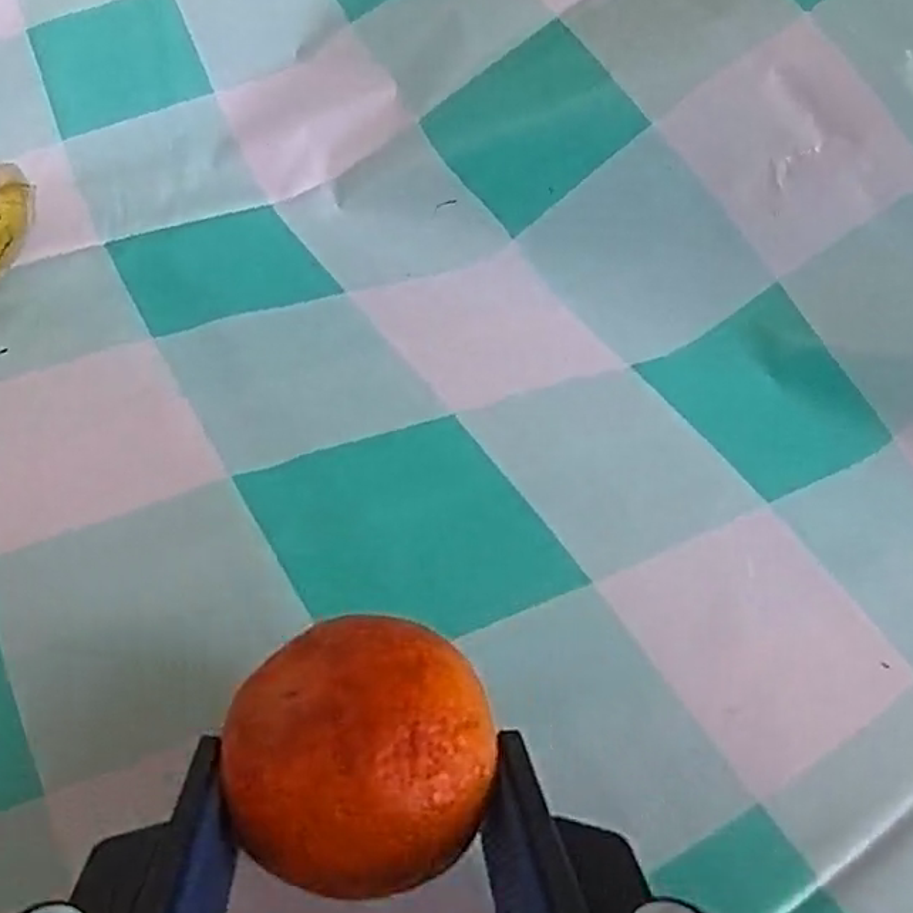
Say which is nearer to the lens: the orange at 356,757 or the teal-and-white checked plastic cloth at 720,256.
The orange is nearer.

